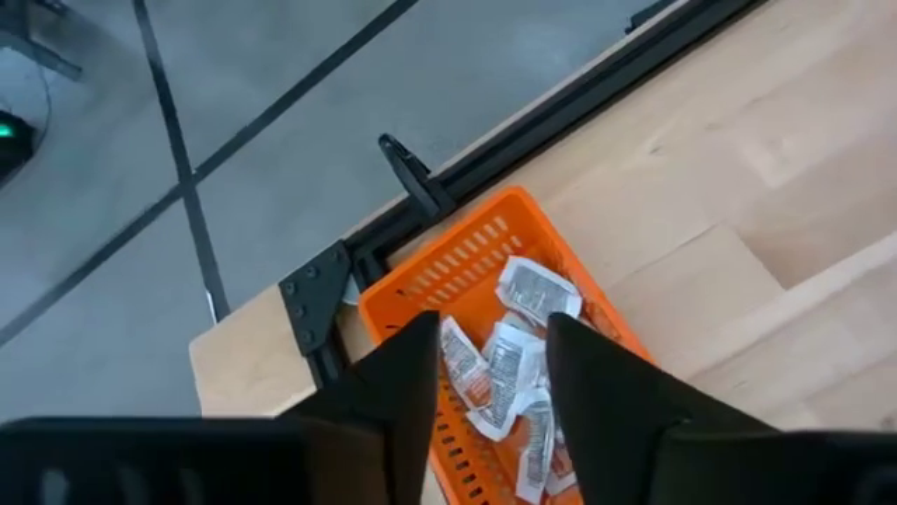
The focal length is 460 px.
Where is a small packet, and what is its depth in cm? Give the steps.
Location: (466, 364)
Opposite edges: (443, 320), (486, 405)
Apparent size = √((486 − 443)² + (405 − 320)²) = 95 px
True size ≈ 5.5 cm
Depth = focal length × true size ÷ apparent size = 460 × 5.5 ÷ 95 = 26.6 cm
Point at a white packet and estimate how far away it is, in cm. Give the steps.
Location: (534, 292)
Opposite edges: (528, 316), (551, 271)
Apparent size = √((551 − 528)² + (316 − 271)²) = 51 px
True size ≈ 2.8 cm
Depth = focal length × true size ÷ apparent size = 460 × 2.8 ÷ 51 = 25.3 cm
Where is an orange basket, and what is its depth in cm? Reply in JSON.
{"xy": [443, 281], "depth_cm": 27.4}
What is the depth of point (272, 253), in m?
1.46
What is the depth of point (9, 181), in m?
2.22
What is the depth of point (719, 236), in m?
0.25
